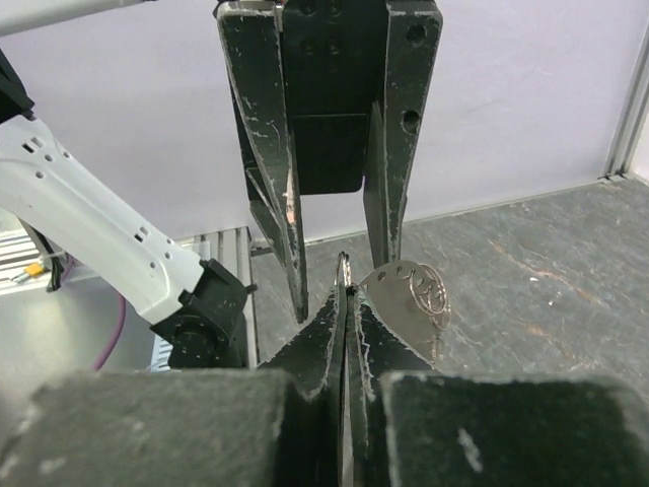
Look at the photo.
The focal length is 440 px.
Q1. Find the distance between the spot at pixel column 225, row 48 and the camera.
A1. Roughly 16.0 centimetres.

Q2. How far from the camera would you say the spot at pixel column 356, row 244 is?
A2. Roughly 69.9 centimetres.

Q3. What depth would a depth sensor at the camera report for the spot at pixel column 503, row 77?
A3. Roughly 69.1 centimetres.

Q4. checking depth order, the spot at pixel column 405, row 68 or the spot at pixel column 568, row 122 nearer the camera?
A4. The spot at pixel column 405, row 68.

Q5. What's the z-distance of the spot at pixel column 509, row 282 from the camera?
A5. Roughly 58.6 centimetres.

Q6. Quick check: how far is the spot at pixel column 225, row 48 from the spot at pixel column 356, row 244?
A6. Roughly 55.0 centimetres.

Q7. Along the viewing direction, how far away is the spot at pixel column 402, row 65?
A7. Roughly 17.0 centimetres.

